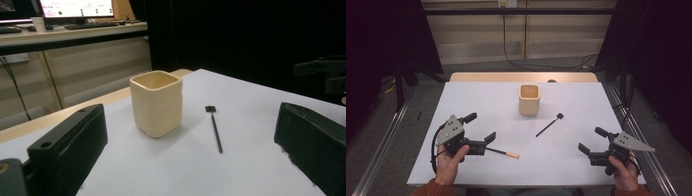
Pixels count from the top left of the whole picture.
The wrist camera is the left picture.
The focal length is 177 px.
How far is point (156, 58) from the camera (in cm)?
156.9
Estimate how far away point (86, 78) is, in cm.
149.6
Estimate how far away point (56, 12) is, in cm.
139.7
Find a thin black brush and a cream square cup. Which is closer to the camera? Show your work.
Thin black brush: at (214, 127), depth ≈ 38.1 cm
Cream square cup: at (156, 101), depth ≈ 30.7 cm
Comparison: 30.7 < 38.1
Closer: cream square cup
